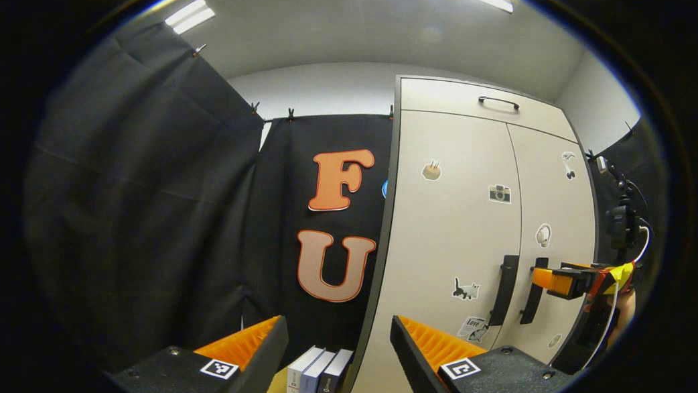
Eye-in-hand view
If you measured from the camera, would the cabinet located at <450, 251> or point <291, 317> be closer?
cabinet located at <450, 251>

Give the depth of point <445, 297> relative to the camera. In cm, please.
30.5

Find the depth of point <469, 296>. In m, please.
0.294

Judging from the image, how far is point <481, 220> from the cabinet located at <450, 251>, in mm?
88

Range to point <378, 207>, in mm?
849

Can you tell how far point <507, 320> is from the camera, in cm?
27.5

